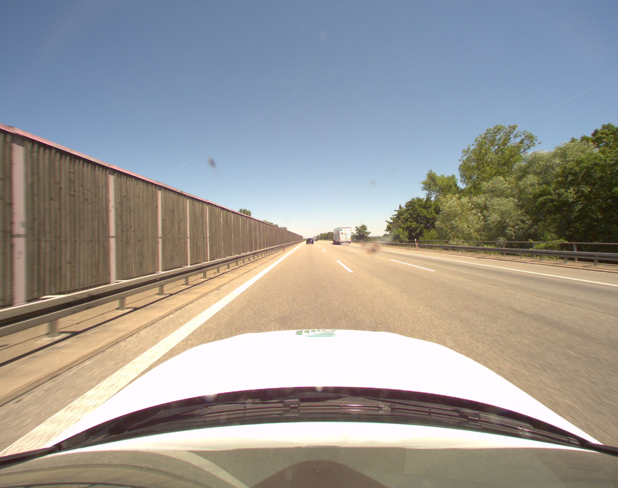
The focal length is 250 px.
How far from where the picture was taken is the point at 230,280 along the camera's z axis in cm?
912

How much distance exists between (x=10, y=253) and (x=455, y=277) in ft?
37.9

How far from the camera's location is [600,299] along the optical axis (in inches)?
233

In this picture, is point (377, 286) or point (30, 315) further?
point (377, 286)

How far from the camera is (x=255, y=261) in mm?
16113

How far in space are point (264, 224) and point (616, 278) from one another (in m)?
24.9

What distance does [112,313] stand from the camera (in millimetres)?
4939

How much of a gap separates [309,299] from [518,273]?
9.45 meters

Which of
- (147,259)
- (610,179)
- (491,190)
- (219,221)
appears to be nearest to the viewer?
(147,259)

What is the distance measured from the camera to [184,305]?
5758 mm

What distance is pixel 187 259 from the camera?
10.3m

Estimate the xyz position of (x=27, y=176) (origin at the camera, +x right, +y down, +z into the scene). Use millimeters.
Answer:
(-5020, -1187, 4466)

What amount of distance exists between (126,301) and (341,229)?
5088 centimetres

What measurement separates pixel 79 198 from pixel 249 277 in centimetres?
572

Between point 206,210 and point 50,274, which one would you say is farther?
point 206,210

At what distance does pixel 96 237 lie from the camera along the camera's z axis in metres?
5.95

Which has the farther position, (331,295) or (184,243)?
(184,243)

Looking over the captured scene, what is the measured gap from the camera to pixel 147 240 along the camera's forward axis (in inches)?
307

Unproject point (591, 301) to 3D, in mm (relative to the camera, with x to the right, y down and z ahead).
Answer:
(6521, 1306, 5687)

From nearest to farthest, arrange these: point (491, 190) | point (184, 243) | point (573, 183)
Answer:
point (184, 243), point (573, 183), point (491, 190)

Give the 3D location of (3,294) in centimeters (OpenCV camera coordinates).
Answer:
(-500, 81, 418)

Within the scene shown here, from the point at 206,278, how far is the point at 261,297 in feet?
11.7

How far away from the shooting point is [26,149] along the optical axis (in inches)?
175
